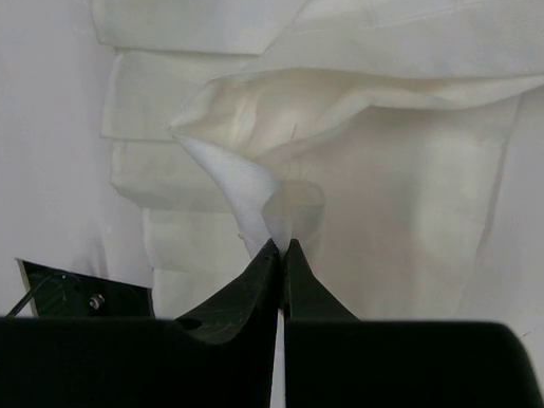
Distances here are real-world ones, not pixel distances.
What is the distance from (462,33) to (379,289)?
155mm

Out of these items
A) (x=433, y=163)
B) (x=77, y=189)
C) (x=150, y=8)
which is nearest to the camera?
(x=433, y=163)

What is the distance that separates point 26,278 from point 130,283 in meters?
0.105

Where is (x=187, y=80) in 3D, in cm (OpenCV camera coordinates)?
(-5.0, -7.4, 24.9)

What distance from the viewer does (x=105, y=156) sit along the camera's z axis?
0.285m

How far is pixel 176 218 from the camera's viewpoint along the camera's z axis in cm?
29.3

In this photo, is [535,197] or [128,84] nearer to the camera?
[535,197]

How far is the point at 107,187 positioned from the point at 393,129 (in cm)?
19.7

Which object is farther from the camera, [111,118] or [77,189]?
[77,189]

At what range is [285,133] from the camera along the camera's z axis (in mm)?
205

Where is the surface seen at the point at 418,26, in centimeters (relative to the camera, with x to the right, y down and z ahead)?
(6.3, -7.6, 17.3)

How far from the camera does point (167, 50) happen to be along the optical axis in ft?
0.807

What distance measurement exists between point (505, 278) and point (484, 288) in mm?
13

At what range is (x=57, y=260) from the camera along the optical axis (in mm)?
341

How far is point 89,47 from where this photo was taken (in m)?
0.256

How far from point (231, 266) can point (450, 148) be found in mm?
165

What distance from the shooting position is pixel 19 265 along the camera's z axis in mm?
359

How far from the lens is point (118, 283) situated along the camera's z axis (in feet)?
1.074

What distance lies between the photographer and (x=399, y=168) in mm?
224

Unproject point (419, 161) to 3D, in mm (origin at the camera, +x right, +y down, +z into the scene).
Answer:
(80, -23, 220)

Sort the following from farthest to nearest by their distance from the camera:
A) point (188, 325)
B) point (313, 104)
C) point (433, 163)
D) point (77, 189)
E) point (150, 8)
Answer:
point (77, 189) > point (150, 8) > point (433, 163) > point (313, 104) > point (188, 325)

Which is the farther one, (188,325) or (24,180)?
(24,180)

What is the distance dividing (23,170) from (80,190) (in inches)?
1.94
